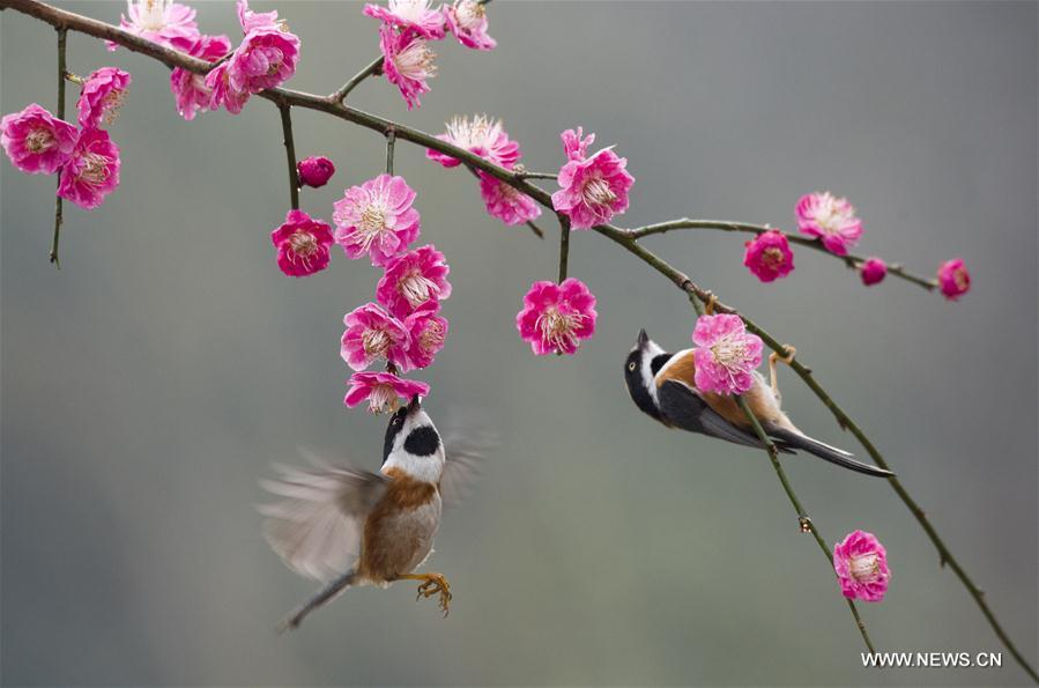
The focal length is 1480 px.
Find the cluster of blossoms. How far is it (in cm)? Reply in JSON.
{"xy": [396, 293], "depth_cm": 49.1}
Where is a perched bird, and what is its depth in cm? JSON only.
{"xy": [719, 411], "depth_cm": 58.7}
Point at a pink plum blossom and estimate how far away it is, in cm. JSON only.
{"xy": [591, 184], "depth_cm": 48.1}
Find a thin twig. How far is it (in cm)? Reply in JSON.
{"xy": [791, 238], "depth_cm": 53.3}
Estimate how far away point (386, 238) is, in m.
0.48
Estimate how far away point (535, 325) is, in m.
0.50
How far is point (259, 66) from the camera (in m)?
0.47
